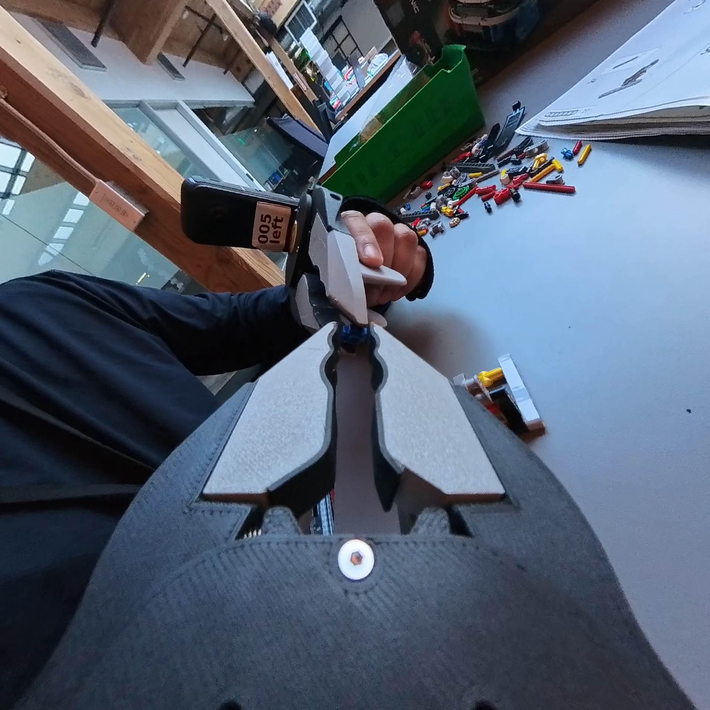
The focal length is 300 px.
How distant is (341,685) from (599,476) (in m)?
0.150

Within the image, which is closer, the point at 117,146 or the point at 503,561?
the point at 503,561

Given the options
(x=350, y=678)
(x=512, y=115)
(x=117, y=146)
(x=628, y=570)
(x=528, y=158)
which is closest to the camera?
(x=350, y=678)

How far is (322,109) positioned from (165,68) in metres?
3.200

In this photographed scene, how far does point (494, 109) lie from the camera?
0.486 metres

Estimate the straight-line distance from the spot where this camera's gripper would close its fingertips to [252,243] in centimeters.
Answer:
14.8

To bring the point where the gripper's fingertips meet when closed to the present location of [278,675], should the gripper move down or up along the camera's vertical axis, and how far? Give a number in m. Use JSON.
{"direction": "down", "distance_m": 0.055}

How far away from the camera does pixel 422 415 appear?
0.084 m

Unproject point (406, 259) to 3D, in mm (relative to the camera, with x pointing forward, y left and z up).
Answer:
(231, -40, 75)

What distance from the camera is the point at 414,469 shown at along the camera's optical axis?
0.069 m

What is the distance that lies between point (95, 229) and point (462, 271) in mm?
4302

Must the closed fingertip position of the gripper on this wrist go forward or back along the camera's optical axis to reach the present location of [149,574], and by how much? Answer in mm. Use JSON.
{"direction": "back", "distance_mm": 102}

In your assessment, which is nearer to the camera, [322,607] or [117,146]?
[322,607]

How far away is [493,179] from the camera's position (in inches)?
14.20

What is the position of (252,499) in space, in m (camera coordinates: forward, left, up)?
(0.063, 0.022, -0.031)

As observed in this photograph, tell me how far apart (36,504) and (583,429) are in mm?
370

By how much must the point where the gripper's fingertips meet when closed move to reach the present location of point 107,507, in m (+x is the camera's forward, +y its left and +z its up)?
(0.098, 0.207, -0.142)

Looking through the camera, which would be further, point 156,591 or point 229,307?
point 229,307

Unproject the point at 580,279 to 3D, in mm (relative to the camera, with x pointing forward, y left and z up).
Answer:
(201, -153, 51)

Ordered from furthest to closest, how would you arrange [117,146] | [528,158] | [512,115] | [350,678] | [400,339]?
[117,146] → [512,115] → [528,158] → [400,339] → [350,678]

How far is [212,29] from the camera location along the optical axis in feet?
16.389

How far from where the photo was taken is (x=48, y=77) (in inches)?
28.31

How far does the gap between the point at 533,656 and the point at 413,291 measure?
0.250 metres

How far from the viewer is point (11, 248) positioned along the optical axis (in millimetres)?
2656

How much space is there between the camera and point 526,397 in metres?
0.171

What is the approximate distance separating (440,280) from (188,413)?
1.038ft

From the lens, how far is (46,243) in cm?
287.2
